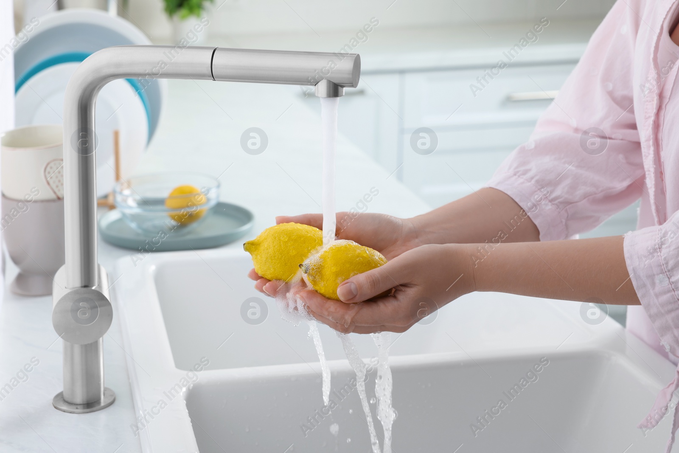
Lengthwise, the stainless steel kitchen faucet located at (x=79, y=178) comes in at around 0.35 m.
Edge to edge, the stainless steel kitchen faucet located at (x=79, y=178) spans 0.25 m.
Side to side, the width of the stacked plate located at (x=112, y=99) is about 0.24 m.
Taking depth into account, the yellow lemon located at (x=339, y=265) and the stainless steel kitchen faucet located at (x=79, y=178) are 0.26 m apart.
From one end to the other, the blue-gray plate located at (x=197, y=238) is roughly 0.20 m.
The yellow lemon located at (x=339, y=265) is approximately 0.06 m in width.
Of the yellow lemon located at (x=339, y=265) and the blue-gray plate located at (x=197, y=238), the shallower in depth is the yellow lemon.
